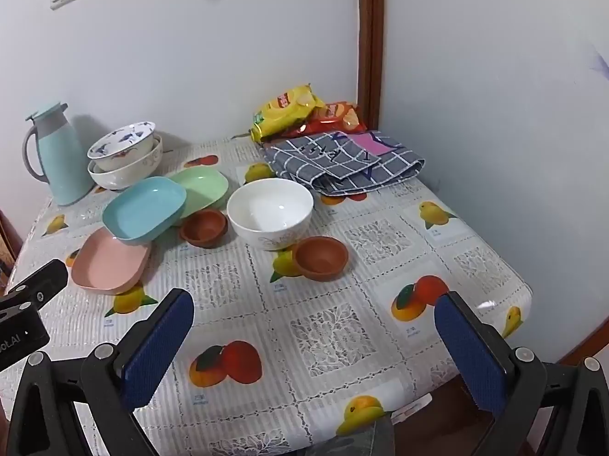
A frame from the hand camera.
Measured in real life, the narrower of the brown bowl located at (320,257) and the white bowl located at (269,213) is the brown bowl.
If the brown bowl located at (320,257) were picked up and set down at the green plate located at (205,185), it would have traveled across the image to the left.
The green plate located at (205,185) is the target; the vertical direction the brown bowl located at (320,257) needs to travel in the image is up.
